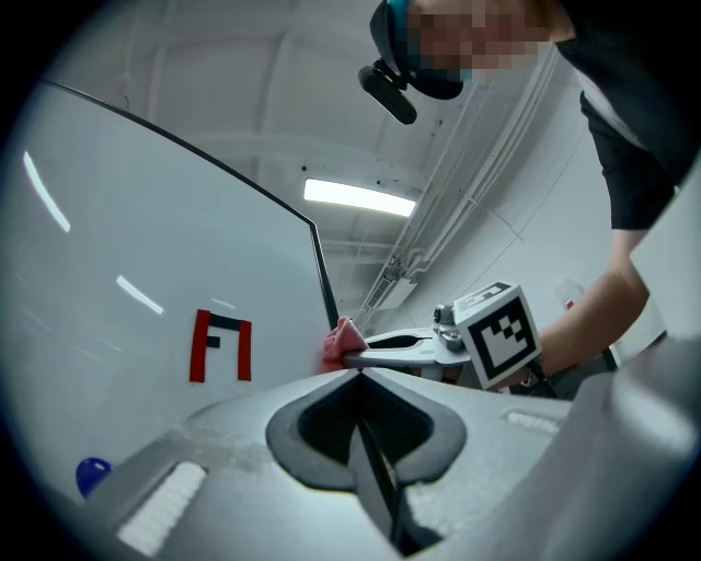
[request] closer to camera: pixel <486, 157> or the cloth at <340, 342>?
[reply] the cloth at <340, 342>
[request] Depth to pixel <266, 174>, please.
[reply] 1.72 metres
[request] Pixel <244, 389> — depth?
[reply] 0.10 metres
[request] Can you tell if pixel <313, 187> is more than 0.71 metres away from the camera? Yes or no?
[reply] yes
